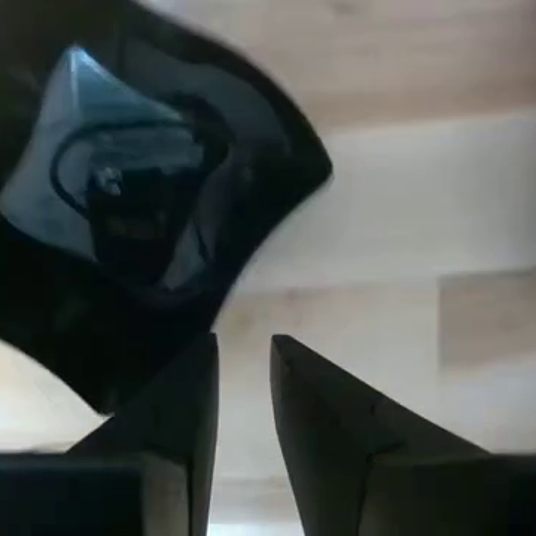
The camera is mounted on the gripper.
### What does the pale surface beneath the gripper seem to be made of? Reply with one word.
Wood

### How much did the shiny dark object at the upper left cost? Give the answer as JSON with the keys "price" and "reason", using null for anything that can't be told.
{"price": null, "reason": "The photo doesn't show what the object cost."}

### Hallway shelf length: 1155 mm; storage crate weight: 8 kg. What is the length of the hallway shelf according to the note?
1155 mm

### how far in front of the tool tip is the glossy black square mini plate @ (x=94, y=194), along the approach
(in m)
0.039

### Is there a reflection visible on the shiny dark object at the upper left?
Yes, its glossy surface shows a reflection.

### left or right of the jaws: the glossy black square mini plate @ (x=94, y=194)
left

